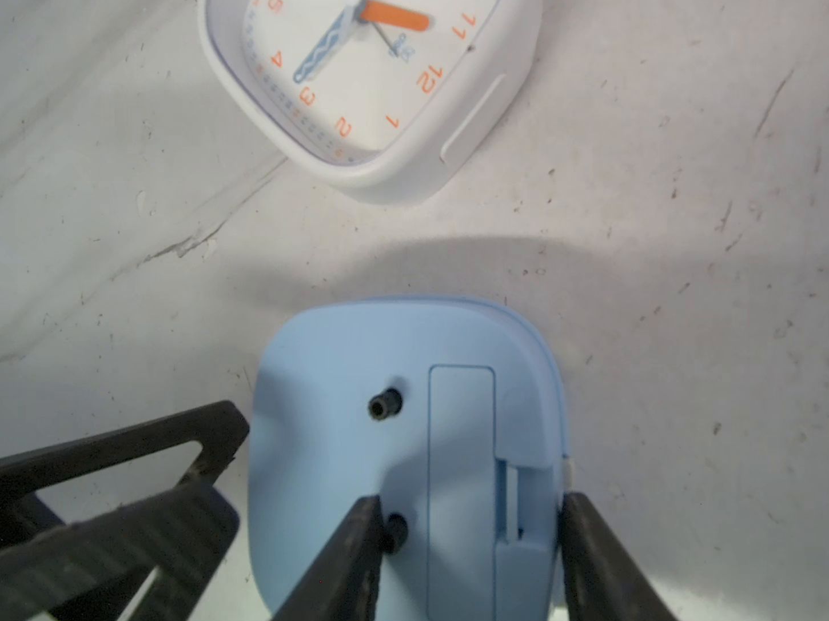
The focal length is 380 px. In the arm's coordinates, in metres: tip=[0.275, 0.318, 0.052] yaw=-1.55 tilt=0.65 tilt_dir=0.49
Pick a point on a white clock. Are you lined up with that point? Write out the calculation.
White clock: pixel (374, 60)
Going straight down, the gripper lands at: (470, 515)
Offset right in the picture ≈ -0.032 m
Offset up in the picture ≈ 0.120 m
Picture right, in the arm's axes = (cos(yaw), sin(yaw)) = (cos(-1.55), sin(-1.55)) = (0.021, -1.000)
Picture up, in the arm's axes = (-sin(yaw), cos(yaw)) = (1.000, 0.021)
Move = offset right × picture right + offset up × picture up = -0.032 × (0.021, -1.000) + 0.120 × (1.000, 0.021) = (0.119, 0.035) m
Target = tip + move = (0.275, 0.318) + (0.119, 0.035) = (0.394, 0.353) m
Length of the move = √(0.119² + 0.035²) = 0.124 m
Lined up (within 0.02 m)? 0.124 ≥ 0.02, so no
